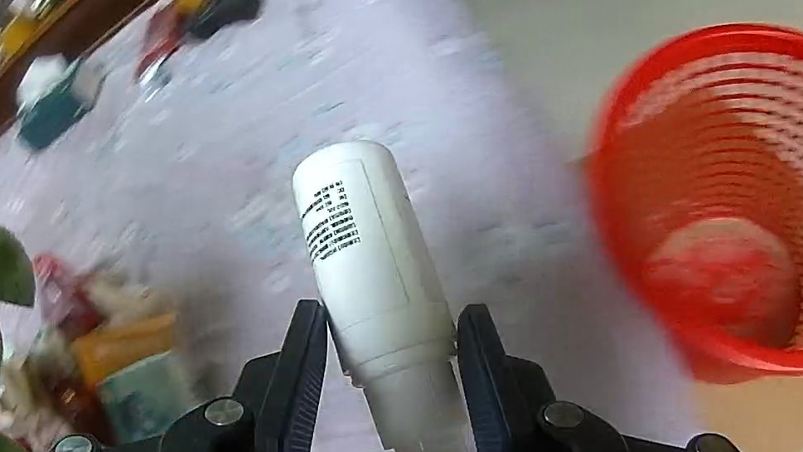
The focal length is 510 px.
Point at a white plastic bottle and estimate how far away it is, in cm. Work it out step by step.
Pixel: (380, 289)
Edges: (337, 351), (450, 315)
Apparent size = sqrt((450 - 337)^2 + (351 - 315)^2) = 119 px
Physical size ≈ 2.5 cm
Depth = focal length * physical size / apparent size = 510 * 2.5 / 119 = 10.7 cm
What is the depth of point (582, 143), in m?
1.16
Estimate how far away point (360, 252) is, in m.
0.11
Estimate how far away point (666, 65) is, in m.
0.26
